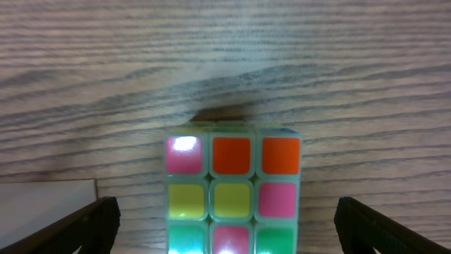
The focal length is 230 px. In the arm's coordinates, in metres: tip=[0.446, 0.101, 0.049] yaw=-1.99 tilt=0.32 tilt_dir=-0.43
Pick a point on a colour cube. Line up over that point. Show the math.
Colour cube: pixel (232, 159)
Spot straight below the gripper: (222, 210)
Error right in the picture ≈ 0.003 m
Error up in the picture ≈ 0.022 m
Picture right, in the arm's axes = (cos(yaw), sin(yaw)) = (cos(-1.99), sin(-1.99)) = (-0.407, -0.913)
Picture up, in the arm's axes = (-sin(yaw), cos(yaw)) = (0.913, -0.407)
Move = error right × picture right + error up × picture up = 0.003 × (-0.407, -0.913) + 0.022 × (0.913, -0.407) = (0.019, -0.012) m
Target = tip + move = (0.446, 0.101) + (0.019, -0.012) = (0.465, 0.089) m
Length of the move = √(0.019² + (-0.012)²) = 0.022 m
Lined up before the move (within 0.02 m)? 0.022 ≥ 0.02, so no
